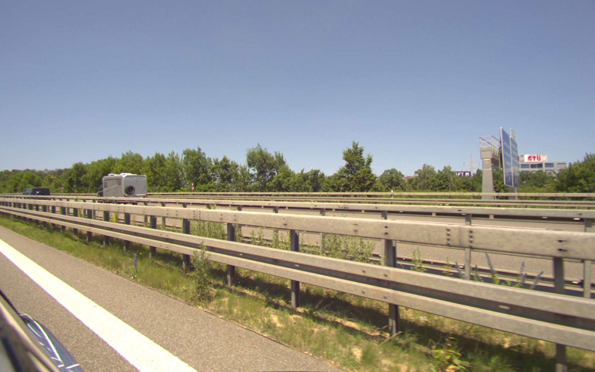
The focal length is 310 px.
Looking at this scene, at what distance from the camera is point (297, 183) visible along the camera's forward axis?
103 feet

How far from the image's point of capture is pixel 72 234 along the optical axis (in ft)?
32.7

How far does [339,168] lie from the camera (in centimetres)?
2910

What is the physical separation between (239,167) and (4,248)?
29429 mm

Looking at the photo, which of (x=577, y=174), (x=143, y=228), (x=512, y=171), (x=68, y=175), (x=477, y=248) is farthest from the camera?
(x=68, y=175)

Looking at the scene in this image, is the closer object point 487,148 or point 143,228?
point 143,228

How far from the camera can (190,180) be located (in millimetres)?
48122

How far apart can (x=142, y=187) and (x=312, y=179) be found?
15.3m

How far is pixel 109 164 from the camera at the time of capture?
58672 mm

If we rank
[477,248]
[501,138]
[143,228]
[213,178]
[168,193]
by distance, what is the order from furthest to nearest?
[213,178] → [168,193] → [501,138] → [143,228] → [477,248]

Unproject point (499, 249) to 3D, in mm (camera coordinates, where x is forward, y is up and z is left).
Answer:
(2422, -494, -1620)

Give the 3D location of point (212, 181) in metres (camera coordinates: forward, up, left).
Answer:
(45.85, 0.43, 11.88)

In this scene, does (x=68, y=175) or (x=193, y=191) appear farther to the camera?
(x=68, y=175)

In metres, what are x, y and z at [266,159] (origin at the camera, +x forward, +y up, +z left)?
(34.29, 2.72, 2.94)

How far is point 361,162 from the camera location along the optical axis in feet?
92.8

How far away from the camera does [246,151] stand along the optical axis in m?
35.2

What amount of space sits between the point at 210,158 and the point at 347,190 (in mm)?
24179

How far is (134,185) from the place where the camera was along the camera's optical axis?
25607 millimetres

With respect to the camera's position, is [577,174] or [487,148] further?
[577,174]

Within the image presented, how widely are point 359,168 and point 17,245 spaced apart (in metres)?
23.9

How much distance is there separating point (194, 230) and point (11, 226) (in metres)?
8.43

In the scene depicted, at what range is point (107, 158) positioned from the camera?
194ft

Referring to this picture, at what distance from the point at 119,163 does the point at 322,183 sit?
43.2m
